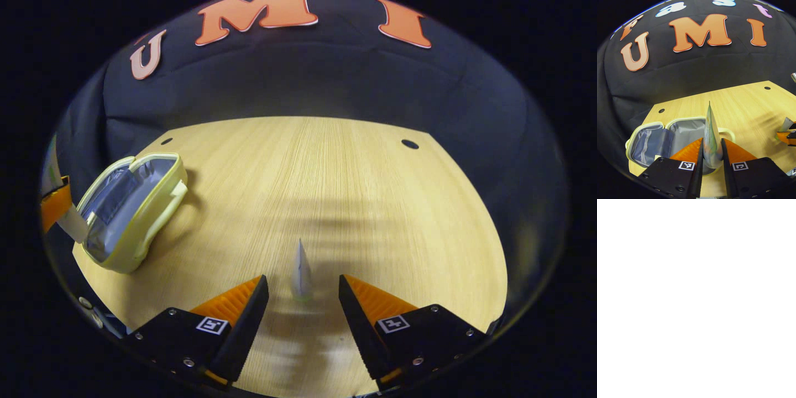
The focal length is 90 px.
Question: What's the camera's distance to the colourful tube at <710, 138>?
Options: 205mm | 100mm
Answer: 100mm

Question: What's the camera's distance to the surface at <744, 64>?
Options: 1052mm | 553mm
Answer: 553mm

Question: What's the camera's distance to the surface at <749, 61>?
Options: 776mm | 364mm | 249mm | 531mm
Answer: 531mm

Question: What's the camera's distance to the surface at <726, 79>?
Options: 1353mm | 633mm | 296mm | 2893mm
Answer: 633mm

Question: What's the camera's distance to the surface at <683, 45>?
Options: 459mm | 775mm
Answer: 459mm

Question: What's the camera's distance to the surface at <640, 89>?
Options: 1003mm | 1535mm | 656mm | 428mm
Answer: 656mm

